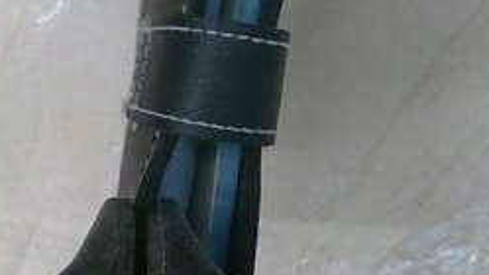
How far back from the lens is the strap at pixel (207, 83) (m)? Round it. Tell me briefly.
The strap at pixel (207, 83) has a depth from the camera of 0.14 meters.
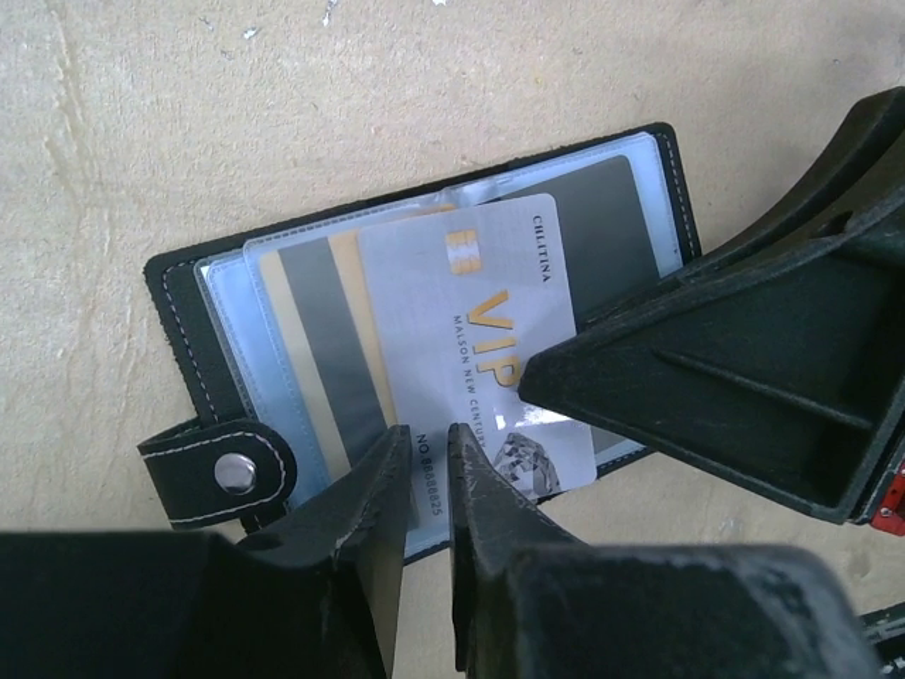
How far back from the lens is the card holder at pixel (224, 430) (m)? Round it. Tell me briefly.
The card holder at pixel (224, 430) has a depth from the camera of 0.11 meters.
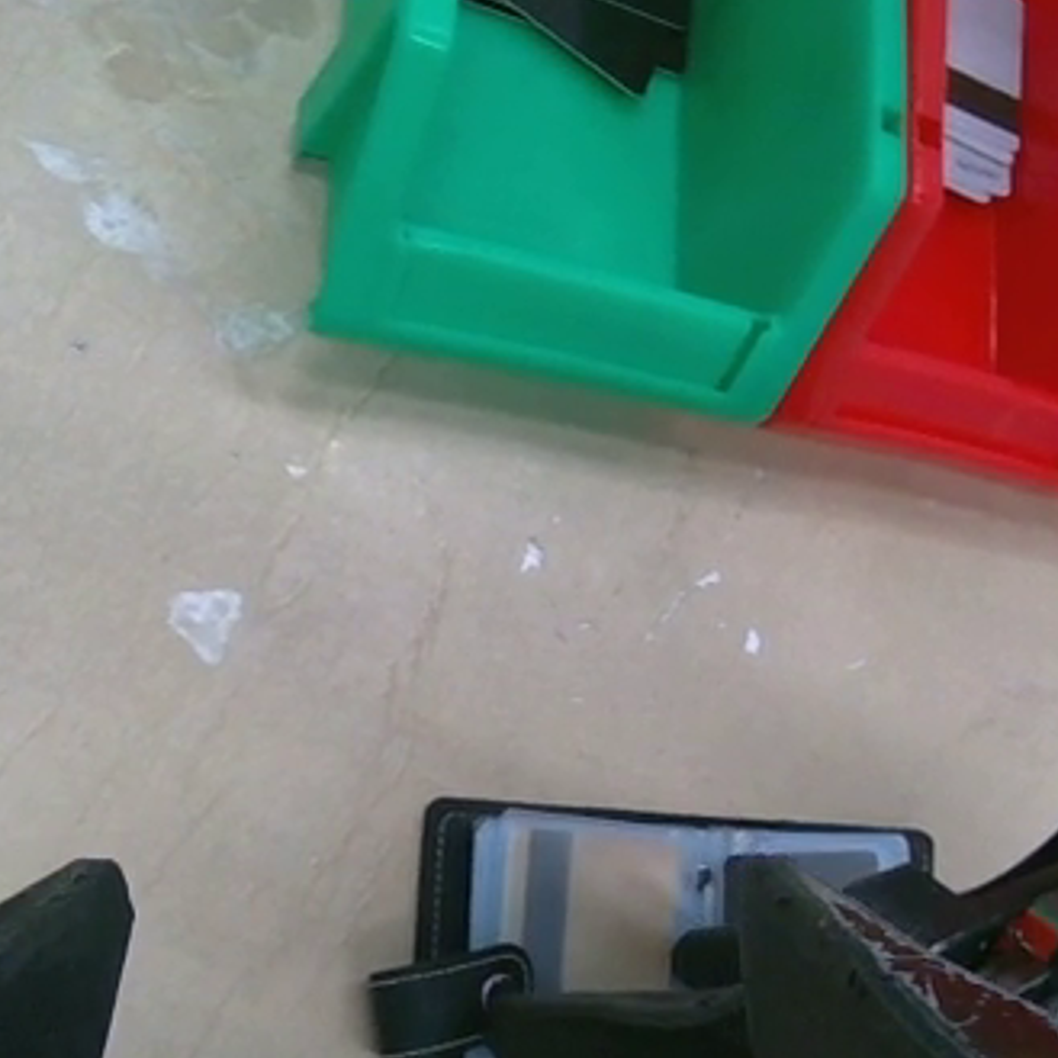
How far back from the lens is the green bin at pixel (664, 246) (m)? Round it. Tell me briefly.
The green bin at pixel (664, 246) has a depth from the camera of 0.34 meters.
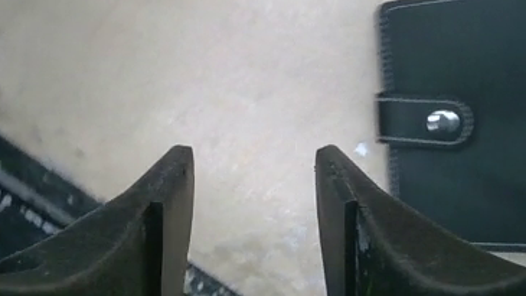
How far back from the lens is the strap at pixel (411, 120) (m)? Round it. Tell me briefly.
The strap at pixel (411, 120) has a depth from the camera of 0.23 meters.
